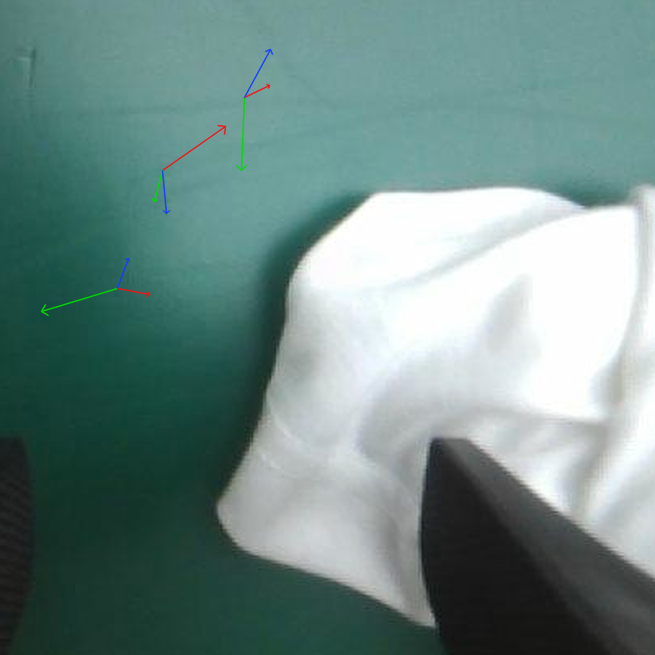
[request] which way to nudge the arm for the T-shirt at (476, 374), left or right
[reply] right
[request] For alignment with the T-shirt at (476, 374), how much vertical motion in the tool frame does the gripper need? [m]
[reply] up: 0.007 m
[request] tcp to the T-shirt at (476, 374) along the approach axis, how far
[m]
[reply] approximately 0.025 m
